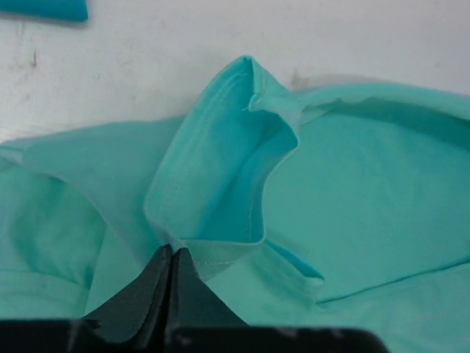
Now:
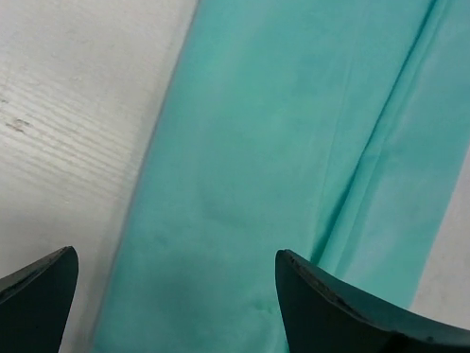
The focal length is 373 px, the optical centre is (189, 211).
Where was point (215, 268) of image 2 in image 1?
out of view
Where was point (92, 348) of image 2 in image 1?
out of view
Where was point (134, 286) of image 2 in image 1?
out of view
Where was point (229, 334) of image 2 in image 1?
out of view
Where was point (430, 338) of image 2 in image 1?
on the gripper
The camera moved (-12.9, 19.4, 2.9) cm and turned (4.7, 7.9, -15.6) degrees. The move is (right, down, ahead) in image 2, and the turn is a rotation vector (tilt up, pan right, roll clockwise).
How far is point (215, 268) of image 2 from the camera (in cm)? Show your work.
In image 1: out of view, so can't triangulate
Depth by eye ≈ 21.7 cm
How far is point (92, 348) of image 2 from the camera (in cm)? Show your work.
In image 1: out of view, so can't triangulate
Depth by eye ≈ 19.1 cm
